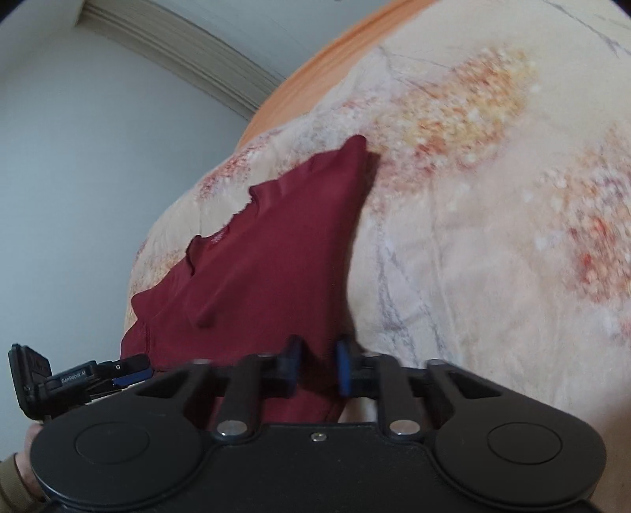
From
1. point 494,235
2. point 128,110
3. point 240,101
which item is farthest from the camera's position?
point 240,101

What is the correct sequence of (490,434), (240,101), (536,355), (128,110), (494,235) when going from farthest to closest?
(240,101) > (128,110) > (494,235) > (536,355) > (490,434)

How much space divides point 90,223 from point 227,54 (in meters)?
1.608

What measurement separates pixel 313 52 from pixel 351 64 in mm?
1662

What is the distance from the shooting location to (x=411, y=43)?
0.784 feet

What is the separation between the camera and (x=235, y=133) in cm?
222.5

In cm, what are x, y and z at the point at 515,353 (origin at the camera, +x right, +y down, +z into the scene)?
(7.9, 3.3, 9.6)

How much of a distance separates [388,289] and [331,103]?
246 millimetres

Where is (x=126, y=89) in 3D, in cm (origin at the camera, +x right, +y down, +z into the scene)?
(-146.8, -137.4, 155.5)

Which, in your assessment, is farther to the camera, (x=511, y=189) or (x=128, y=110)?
(x=128, y=110)

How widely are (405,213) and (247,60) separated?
7.892 ft

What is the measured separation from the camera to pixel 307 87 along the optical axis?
76.8 centimetres

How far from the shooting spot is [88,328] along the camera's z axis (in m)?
1.172

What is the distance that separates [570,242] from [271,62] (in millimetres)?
2462

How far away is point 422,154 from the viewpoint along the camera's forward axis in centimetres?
17.6

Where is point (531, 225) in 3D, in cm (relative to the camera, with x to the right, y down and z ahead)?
(9.7, -2.1, 10.9)

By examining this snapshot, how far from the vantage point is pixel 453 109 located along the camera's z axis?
0.585 ft

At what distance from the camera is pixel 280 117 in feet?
2.712

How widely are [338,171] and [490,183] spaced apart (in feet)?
0.334

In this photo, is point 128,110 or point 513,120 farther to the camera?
point 128,110

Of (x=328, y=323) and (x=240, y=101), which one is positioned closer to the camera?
(x=328, y=323)

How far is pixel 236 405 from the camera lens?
0.213 feet

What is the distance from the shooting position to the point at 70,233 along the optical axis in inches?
46.84
